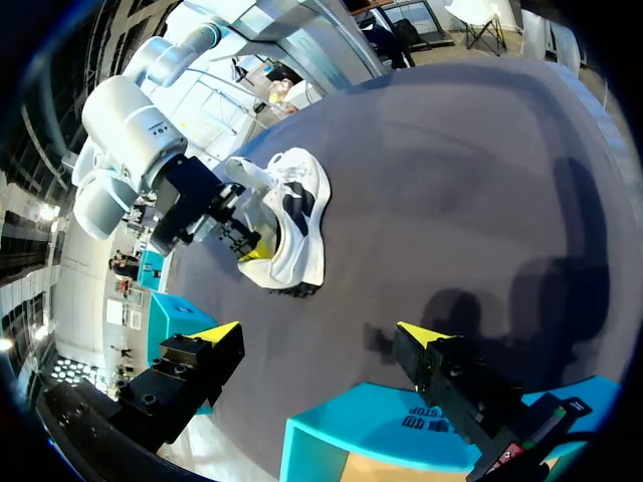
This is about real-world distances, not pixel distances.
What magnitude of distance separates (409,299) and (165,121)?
380 millimetres

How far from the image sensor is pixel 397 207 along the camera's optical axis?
28.8 centimetres

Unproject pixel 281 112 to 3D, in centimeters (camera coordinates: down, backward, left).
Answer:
(-163.0, -221.2, 46.7)

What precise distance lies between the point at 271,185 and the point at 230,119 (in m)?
3.65

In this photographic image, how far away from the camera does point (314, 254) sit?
333mm

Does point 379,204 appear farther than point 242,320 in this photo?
No

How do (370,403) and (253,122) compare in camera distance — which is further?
(253,122)

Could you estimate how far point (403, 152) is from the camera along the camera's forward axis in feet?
1.00

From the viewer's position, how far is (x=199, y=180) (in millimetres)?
214

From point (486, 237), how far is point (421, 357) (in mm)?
216

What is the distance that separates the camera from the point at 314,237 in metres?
0.34

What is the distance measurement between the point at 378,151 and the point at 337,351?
33.3 cm

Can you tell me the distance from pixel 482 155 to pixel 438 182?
8.9 centimetres

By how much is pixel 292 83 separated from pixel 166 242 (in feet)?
8.92

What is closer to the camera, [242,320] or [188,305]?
[242,320]

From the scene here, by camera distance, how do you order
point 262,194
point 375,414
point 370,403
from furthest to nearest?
point 262,194 > point 370,403 > point 375,414

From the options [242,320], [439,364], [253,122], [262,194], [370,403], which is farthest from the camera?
[253,122]

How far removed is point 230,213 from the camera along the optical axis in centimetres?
24.8

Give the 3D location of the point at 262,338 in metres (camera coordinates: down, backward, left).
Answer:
(0.179, -0.371, 0.110)

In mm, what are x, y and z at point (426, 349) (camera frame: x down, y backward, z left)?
(40, -67, -41)

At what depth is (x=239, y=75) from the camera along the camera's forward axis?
217.1 centimetres

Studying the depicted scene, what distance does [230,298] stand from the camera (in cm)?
47.5

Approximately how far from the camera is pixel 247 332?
0.40 m
